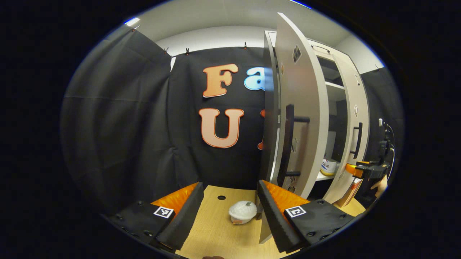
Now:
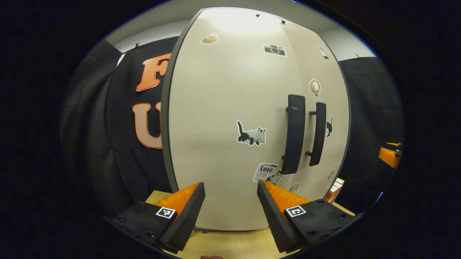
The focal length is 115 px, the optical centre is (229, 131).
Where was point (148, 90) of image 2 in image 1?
[215, 97]
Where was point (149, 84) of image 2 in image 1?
[216, 92]
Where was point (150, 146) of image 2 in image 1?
[215, 146]
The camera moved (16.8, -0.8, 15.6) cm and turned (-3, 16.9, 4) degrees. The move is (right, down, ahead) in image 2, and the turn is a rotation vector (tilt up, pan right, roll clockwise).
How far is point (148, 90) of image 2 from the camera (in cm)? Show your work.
Match in image 1: (215, 97)
Lens distortion: too large to triangulate
Depth: about 53.6 cm
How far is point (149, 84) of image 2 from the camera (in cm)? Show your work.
Match in image 1: (216, 92)
Lens distortion: too large to triangulate
Depth: about 53.9 cm
